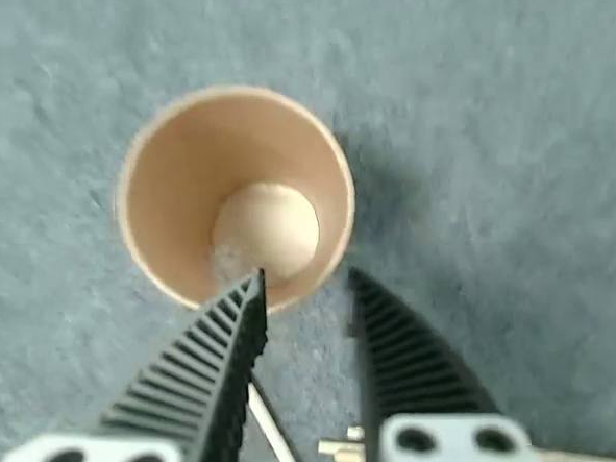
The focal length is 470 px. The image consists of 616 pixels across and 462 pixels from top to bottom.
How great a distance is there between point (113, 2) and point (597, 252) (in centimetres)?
27.5

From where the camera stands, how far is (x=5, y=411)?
0.22 m

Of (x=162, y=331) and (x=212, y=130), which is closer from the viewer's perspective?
(x=212, y=130)

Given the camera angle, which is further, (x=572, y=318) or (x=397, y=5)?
(x=397, y=5)

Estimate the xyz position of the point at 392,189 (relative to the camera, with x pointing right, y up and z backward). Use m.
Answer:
(0.041, 0.020, -0.230)

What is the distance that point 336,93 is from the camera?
0.24 meters

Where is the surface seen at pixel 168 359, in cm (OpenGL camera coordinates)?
(-2.9, -2.7, -9.8)

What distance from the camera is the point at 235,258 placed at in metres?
0.23

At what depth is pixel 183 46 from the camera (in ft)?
0.81

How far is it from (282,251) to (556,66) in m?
0.17

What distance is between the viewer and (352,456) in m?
0.21

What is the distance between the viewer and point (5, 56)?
0.813 ft

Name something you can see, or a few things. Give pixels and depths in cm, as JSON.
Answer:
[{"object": "brown paper cup", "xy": [235, 195], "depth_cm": 23.2}]

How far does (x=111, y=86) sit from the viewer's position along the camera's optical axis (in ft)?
0.80

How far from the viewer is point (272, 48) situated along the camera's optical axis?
0.798ft

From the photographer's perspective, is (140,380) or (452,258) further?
(452,258)

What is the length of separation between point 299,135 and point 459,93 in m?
0.11

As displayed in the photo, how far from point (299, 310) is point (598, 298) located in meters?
0.14
